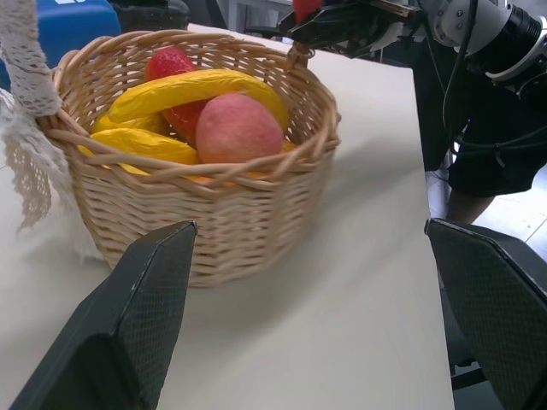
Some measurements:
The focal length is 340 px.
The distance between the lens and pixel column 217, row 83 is 10 inches.
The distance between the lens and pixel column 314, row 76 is 11 inches.
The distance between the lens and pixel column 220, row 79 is 10 inches.
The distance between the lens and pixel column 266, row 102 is 11 inches.
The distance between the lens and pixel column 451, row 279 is 3 inches.
